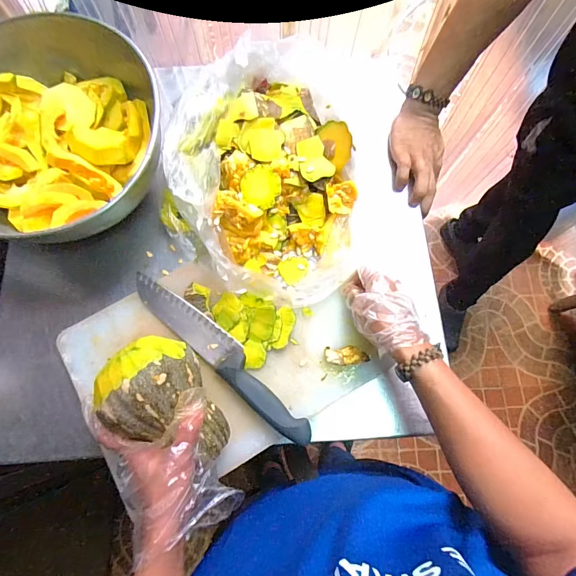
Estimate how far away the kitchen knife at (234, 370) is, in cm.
43.3
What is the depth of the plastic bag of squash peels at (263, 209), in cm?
44.8
